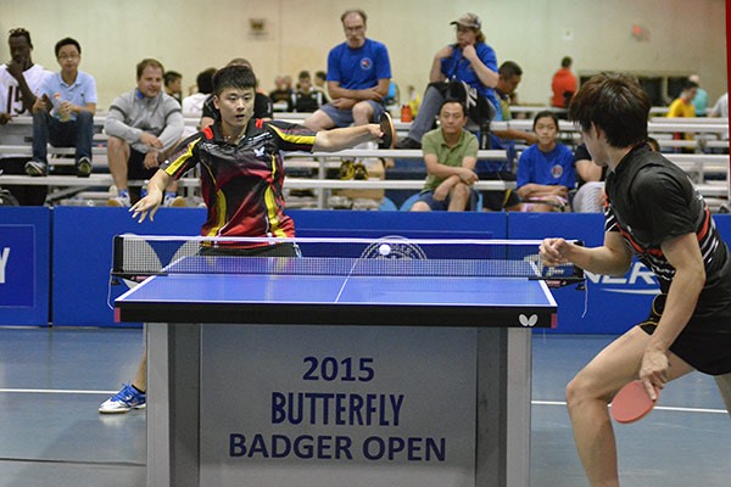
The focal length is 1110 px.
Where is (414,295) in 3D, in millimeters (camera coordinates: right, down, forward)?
(183, 192, 4125)

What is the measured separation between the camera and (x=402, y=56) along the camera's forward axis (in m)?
21.4

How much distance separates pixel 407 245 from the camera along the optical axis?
24.9ft

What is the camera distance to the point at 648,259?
11.8ft

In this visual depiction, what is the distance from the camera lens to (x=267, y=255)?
17.9 ft

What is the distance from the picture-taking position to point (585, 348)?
25.8 feet

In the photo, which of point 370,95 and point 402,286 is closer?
point 402,286

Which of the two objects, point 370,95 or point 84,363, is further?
point 370,95

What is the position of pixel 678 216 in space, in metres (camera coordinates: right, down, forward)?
(0.93, -0.08, 3.30)

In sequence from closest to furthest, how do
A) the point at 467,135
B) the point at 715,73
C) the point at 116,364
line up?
the point at 116,364, the point at 467,135, the point at 715,73

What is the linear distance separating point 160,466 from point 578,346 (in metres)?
4.55

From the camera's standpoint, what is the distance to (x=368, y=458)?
14.2 ft

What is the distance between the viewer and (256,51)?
69.8ft

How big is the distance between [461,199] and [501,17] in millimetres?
13726

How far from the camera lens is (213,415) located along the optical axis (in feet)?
14.4

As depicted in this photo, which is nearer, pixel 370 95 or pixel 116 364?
pixel 116 364

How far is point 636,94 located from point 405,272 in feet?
5.42

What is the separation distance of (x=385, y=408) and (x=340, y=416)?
18 cm

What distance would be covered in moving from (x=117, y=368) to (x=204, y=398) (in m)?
2.90

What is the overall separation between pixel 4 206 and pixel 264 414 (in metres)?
4.82

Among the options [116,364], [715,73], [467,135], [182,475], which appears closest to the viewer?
[182,475]

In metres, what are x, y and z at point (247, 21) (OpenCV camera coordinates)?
(-2.23, -4.22, 21.16)

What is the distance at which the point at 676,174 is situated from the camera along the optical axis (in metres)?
3.37
